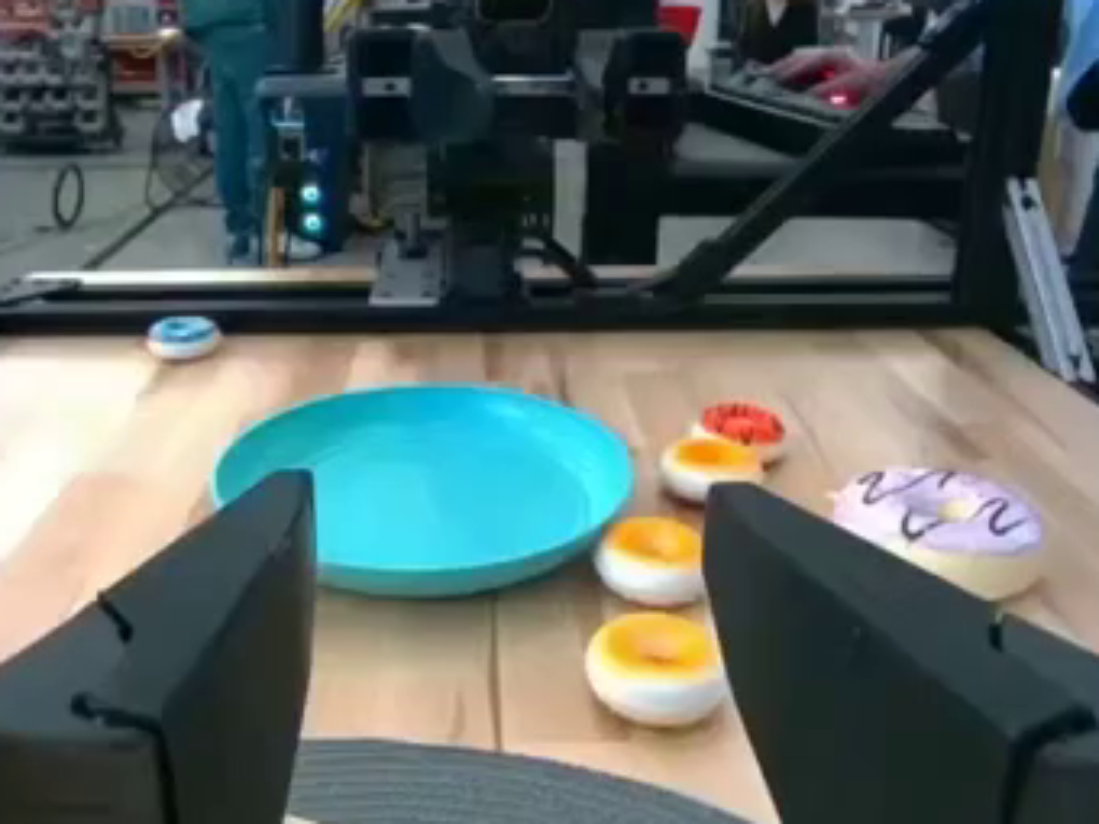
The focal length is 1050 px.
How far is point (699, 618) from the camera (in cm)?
39.3
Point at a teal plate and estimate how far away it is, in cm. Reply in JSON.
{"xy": [473, 479], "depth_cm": 49.8}
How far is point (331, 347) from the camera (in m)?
0.679
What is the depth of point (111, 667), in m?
0.065
